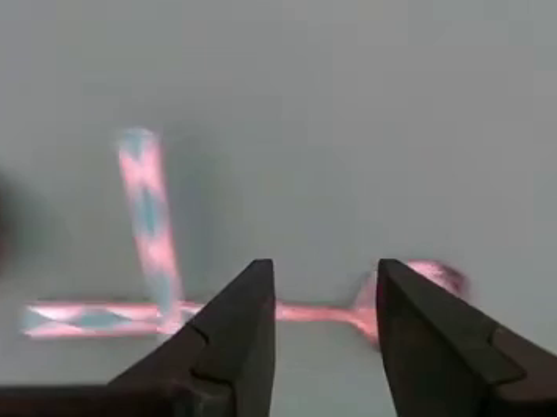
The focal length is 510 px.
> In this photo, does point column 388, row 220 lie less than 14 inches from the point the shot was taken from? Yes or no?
yes
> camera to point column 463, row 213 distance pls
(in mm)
203 millimetres
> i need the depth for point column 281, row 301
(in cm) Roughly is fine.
20 centimetres
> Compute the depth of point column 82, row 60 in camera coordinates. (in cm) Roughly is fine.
19 centimetres
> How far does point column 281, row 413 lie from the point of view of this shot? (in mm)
208 millimetres
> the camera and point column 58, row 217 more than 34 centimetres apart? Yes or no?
no
